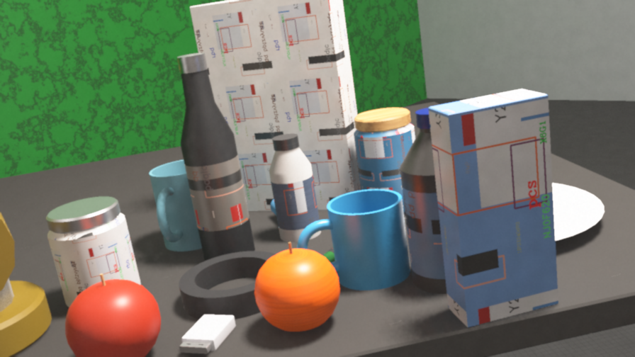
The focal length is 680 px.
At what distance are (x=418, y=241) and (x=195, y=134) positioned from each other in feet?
0.885

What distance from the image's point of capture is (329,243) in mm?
774

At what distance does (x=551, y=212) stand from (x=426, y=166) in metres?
0.110

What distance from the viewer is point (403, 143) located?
0.802 m

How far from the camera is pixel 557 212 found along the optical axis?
2.461ft

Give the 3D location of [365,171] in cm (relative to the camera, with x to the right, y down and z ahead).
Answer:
(5.8, -0.8, 82.1)

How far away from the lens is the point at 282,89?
854 mm

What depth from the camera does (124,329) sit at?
1.770ft

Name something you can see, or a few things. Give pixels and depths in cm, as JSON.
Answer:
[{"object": "bottle", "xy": [292, 188], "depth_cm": 77.4}, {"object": "jar", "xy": [383, 147], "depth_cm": 79.8}, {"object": "box", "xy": [495, 205], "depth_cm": 53.1}]

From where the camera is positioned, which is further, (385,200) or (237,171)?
(237,171)

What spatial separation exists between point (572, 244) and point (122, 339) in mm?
437

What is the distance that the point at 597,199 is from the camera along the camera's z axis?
2.419 feet

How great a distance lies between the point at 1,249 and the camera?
602 mm

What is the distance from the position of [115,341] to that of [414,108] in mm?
1012

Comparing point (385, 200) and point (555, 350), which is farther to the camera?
point (555, 350)

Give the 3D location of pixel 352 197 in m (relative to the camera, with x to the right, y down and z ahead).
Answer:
(0.036, 0.020, 0.689)

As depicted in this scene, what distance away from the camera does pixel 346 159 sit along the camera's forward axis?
853 mm

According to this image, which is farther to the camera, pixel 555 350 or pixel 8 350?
pixel 555 350
